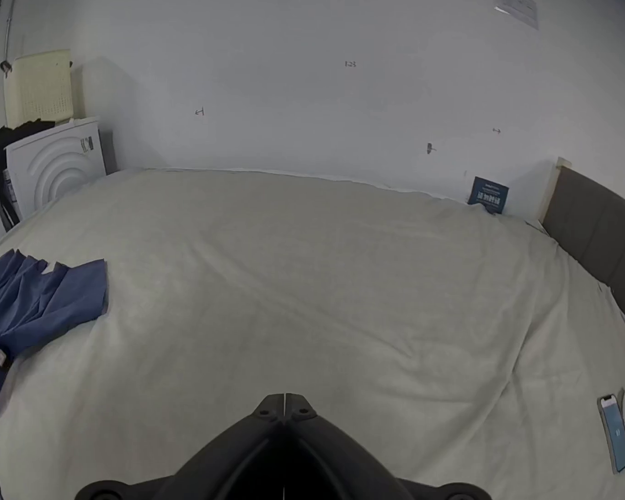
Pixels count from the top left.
### What is the distance between the camera and point column 311, row 210? (in centimeters)
Measured from the camera, point column 311, row 210 is 64.8 centimeters away.

### How far into the scene is point column 354, row 497, counting from the camera? (in centimeters)
The photo places point column 354, row 497 at a depth of 4.3 centimeters.

### Please identify which of point column 344, row 279 and point column 173, row 191 is nearest the camera.
In this photo, of point column 344, row 279 and point column 173, row 191, the one closer to the camera is point column 344, row 279.

### In this picture, how far from the camera is point column 189, row 89? (in centimeters)
The range from the camera to point column 189, row 89 is 99.5 centimeters.

